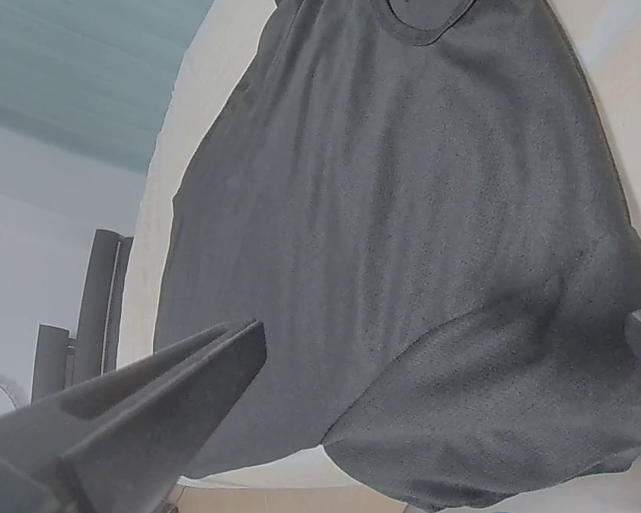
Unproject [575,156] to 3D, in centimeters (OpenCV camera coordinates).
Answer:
(8.3, -2.9, 10.9)

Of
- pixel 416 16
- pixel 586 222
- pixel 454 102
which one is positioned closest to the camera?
pixel 586 222

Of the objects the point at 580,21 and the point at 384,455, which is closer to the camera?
the point at 580,21

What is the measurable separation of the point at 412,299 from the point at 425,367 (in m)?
0.032

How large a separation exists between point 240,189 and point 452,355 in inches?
11.83

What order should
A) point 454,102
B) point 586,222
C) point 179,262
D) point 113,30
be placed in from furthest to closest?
1. point 113,30
2. point 179,262
3. point 454,102
4. point 586,222

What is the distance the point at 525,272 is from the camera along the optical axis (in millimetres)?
122

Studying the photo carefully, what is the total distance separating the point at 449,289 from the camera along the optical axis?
0.504ft

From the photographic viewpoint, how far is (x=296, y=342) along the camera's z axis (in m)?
0.256

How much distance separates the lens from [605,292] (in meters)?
0.099

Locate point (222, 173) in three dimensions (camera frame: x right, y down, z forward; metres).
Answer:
(-0.115, -0.090, 0.463)

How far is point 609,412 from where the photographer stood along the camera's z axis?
4.03 inches

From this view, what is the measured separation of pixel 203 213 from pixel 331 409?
0.348m

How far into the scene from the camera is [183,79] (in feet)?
4.137

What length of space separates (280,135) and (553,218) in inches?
10.33

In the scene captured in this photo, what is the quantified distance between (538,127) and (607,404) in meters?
0.098

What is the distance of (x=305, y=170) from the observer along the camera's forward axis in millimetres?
279

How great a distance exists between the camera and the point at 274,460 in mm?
274

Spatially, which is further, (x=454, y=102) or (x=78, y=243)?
(x=78, y=243)

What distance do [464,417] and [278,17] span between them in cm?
42.6

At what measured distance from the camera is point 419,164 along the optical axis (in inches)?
7.09

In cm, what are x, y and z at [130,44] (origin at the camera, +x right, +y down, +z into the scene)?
(-102.1, -97.2, 178.8)

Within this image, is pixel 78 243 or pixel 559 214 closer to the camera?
pixel 559 214
